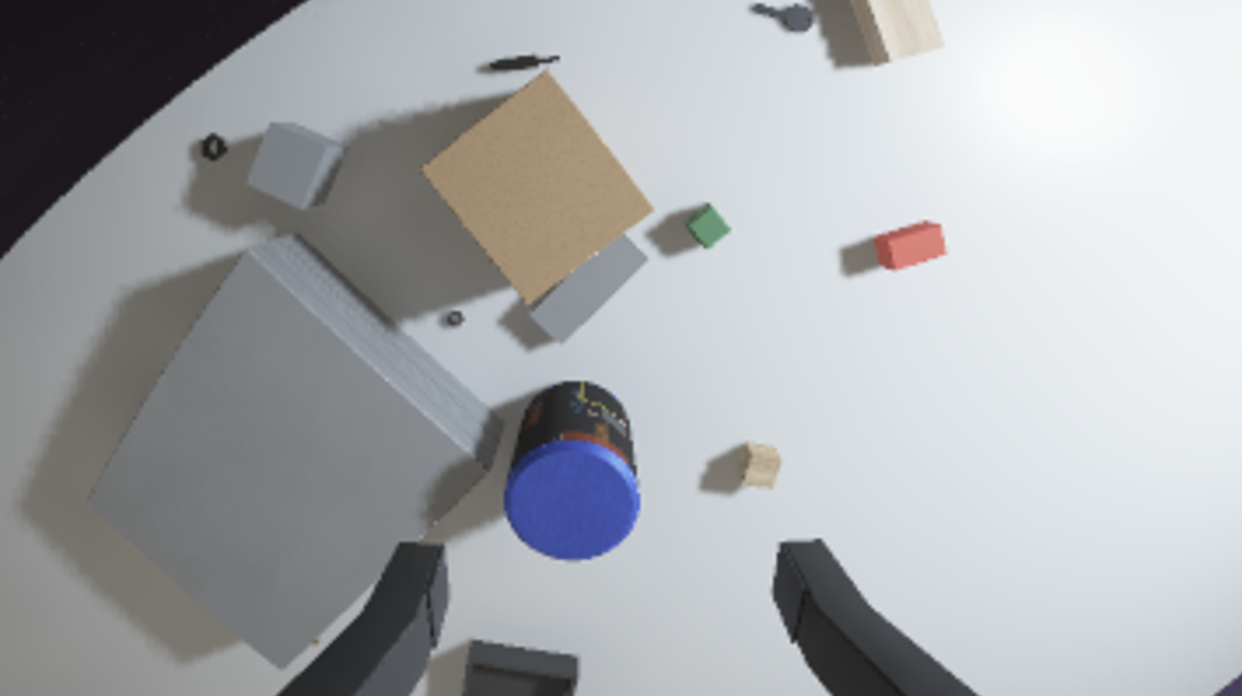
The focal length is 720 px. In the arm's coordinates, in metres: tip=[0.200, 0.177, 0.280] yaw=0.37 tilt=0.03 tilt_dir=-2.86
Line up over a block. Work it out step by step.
Block: at (586, 288)
Going straight down, the gripper lands at: (598, 305)
Gap right in the picture ≈ -0.009 m
Gap up in the picture ≈ 0.011 m
Picture right, in the arm's axes = (cos(yaw), sin(yaw)) = (cos(0.37), sin(0.37)) = (0.932, 0.362)
Picture up, in the arm's axes = (-sin(yaw), cos(yaw)) = (-0.362, 0.932)
Move = gap right × picture right + gap up × picture up = -0.009 × (0.932, 0.362) + 0.011 × (-0.362, 0.932) = (-0.012, 0.007) m
New position = tip + move = (0.200, 0.177) + (-0.012, 0.007) = (0.188, 0.184) m
Distance to move = √((-0.012)² + 0.007²) = 0.014 m
Lined up before the move (within 0.02 m)? 0.014 < 0.02, so yes
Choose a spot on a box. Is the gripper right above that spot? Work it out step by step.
Box: at (537, 187)
Going straight down, the gripper lands at: (598, 305)
Gap right in the picture ≈ -0.033 m
Gap up in the picture ≈ 0.076 m
Picture right, in the arm's axes = (cos(yaw), sin(yaw)) = (cos(0.37), sin(0.37)) = (0.932, 0.362)
Picture up, in the arm's axes = (-sin(yaw), cos(yaw)) = (-0.362, 0.932)
Move = gap right × picture right + gap up × picture up = -0.033 × (0.932, 0.362) + 0.076 × (-0.362, 0.932) = (-0.058, 0.059) m
New position = tip + move = (0.200, 0.177) + (-0.058, 0.059) = (0.142, 0.236) m
Distance to move = √((-0.058)² + 0.059²) = 0.083 m
Lined up (within 0.02 m)? 0.083 ≥ 0.02, so no
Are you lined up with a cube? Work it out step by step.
Cube: at (295, 166)
Going straight down, the gripper lands at: (598, 305)
Gap right in the picture ≈ -0.181 m
Gap up in the picture ≈ 0.093 m
Picture right, in the arm's axes = (cos(yaw), sin(yaw)) = (cos(0.37), sin(0.37)) = (0.932, 0.362)
Picture up, in the arm's axes = (-sin(yaw), cos(yaw)) = (-0.362, 0.932)
Move = gap right × picture right + gap up × picture up = -0.181 × (0.932, 0.362) + 0.093 × (-0.362, 0.932) = (-0.202, 0.021) m
New position = tip + move = (0.200, 0.177) + (-0.202, 0.021) = (-0.002, 0.198) m
Distance to move = √((-0.202)² + 0.021²) = 0.203 m
Lined up (within 0.02 m)? 0.203 ≥ 0.02, so no
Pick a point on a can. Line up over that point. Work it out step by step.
Can: at (572, 473)
Going straight down, the gripper lands at: (598, 305)
Gap right in the picture ≈ -0.015 m
Gap up in the picture ≈ -0.069 m
Picture right, in the arm's axes = (cos(yaw), sin(yaw)) = (cos(0.37), sin(0.37)) = (0.932, 0.362)
Picture up, in the arm's axes = (-sin(yaw), cos(yaw)) = (-0.362, 0.932)
Move = gap right × picture right + gap up × picture up = -0.015 × (0.932, 0.362) + (-0.069) × (-0.362, 0.932) = (0.011, -0.070) m
New position = tip + move = (0.200, 0.177) + (0.011, -0.070) = (0.211, 0.107) m
Distance to move = √(0.011² + (-0.070)²) = 0.071 m
Lined up before the move (within 0.02 m)? 0.071 ≥ 0.02, so no
